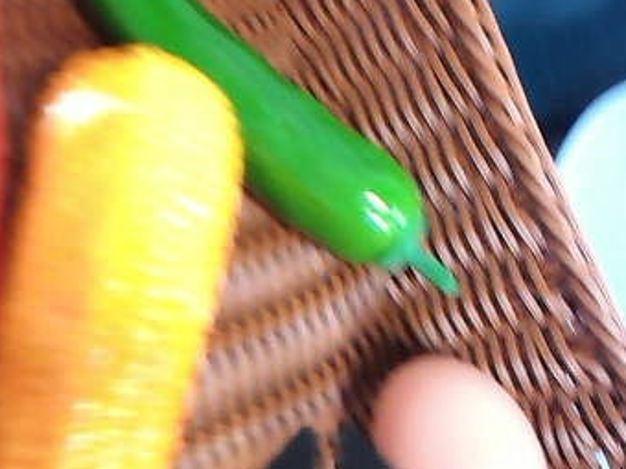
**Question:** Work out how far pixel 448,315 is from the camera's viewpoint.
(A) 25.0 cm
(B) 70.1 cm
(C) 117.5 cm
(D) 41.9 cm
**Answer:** (A)

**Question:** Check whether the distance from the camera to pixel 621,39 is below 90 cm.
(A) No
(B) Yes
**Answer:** (B)

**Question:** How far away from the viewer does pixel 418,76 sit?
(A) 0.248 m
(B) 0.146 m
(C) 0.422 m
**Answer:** (A)

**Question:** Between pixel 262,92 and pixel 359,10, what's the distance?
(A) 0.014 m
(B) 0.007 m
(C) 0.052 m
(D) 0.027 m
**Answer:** (C)

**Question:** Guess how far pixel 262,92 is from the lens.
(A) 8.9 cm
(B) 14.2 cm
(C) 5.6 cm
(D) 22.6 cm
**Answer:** (D)

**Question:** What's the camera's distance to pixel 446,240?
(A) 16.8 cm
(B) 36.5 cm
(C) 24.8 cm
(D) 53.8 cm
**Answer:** (C)

